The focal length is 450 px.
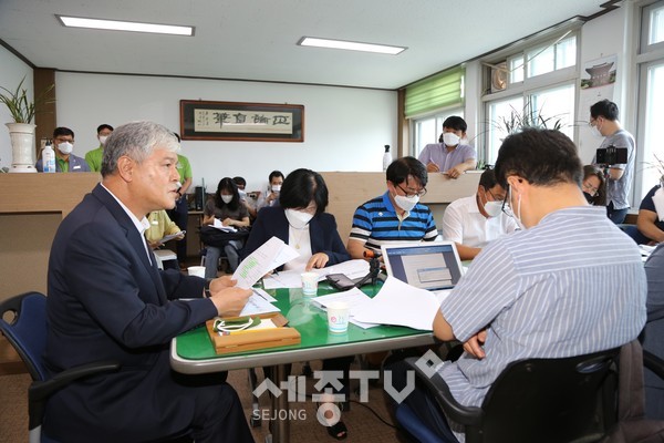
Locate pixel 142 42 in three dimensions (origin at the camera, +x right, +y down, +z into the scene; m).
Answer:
(-2.25, -2.12, 5.31)

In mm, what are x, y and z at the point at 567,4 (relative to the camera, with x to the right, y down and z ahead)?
(2223, -2045, 4230)

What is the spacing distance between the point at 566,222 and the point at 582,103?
4445mm

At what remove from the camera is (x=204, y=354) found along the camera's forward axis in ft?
3.70

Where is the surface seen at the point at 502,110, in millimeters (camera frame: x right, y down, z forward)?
(2365, -1538, 6191)

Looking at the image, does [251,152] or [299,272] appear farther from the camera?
[251,152]

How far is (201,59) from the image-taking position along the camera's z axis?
20.1ft

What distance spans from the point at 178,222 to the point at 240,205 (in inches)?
40.8

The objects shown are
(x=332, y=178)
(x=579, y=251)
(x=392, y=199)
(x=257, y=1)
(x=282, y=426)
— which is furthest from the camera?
(x=257, y=1)

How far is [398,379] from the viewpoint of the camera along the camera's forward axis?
4.75ft

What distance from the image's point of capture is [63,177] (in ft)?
8.14

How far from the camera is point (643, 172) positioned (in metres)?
4.46

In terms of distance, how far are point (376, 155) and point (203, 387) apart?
23.8 feet

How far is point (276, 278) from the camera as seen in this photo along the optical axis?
195 cm

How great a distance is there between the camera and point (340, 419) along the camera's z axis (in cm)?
221

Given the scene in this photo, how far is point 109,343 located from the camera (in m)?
1.27

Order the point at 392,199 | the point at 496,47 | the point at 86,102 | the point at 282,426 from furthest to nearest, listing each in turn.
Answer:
1. the point at 86,102
2. the point at 496,47
3. the point at 392,199
4. the point at 282,426

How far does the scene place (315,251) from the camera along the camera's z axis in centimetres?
241

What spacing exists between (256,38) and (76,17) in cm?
183

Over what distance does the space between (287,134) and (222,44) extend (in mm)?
2336

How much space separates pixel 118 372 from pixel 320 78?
663 centimetres

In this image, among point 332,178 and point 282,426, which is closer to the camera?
point 282,426

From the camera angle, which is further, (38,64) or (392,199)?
(38,64)
